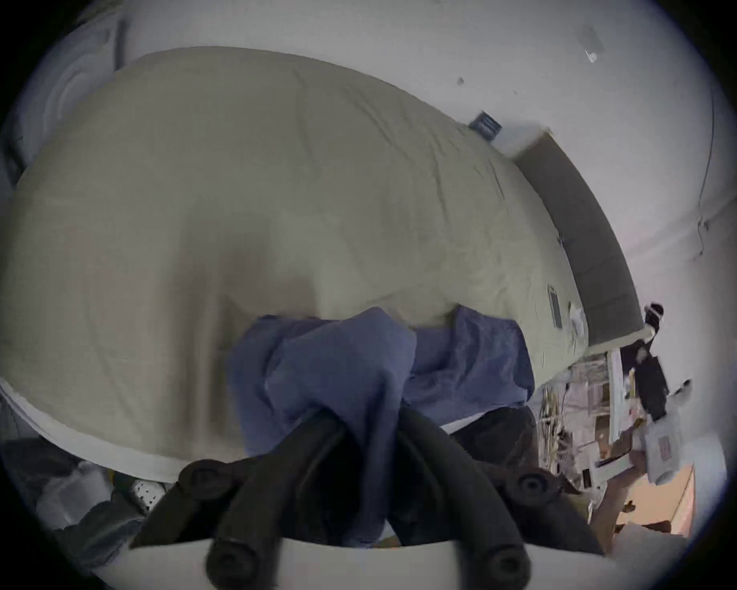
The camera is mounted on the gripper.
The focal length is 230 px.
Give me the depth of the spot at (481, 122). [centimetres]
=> 89.4 centimetres
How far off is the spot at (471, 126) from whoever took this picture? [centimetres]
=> 92.1 centimetres
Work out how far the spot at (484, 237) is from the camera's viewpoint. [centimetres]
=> 48.6 centimetres
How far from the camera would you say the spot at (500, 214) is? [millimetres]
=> 578 millimetres
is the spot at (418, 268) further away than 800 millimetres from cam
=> no
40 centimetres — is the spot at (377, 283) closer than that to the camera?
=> yes
